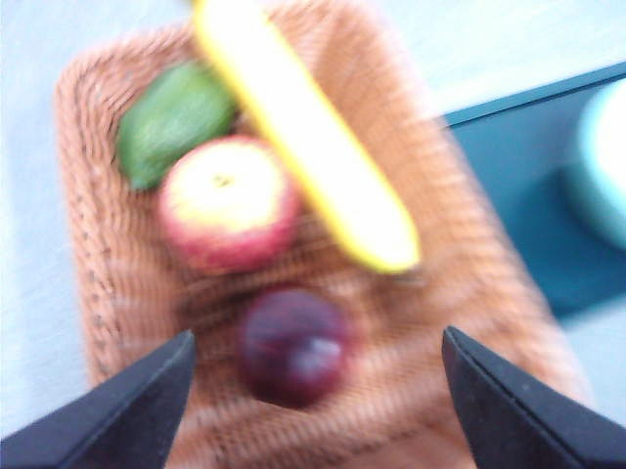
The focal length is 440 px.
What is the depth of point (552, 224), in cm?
28.5
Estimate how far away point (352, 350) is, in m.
0.202
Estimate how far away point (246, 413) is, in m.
0.234
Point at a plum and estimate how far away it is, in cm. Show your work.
Position in the image: (293, 347)
Endpoints: (273, 402), (312, 292)
Span in pixels = √((312 - 273)² + (402 - 292)²) = 117 px
Real span ≈ 5.1 cm
Depth = focal length · real span / span in pixels = 440 · 5.1 / 117 = 19.2 cm
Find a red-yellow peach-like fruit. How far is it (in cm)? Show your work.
Position in the image: (226, 200)
Endpoints: (192, 151), (263, 261)
Span in pixels = √((263 - 192)² + (261 - 151)²) = 131 px
Real span ≈ 6.5 cm
Depth = focal length · real span / span in pixels = 440 · 6.5 / 131 = 21.8 cm
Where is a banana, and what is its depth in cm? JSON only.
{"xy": [303, 147], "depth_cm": 24.5}
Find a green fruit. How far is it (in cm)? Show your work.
Position in the image: (171, 121)
Endpoints: (119, 158), (221, 83)
Span in pixels = √((221 - 119)² + (158 - 83)²) = 127 px
Real span ≈ 7.1 cm
Depth = focal length · real span / span in pixels = 440 · 7.1 / 127 = 24.6 cm
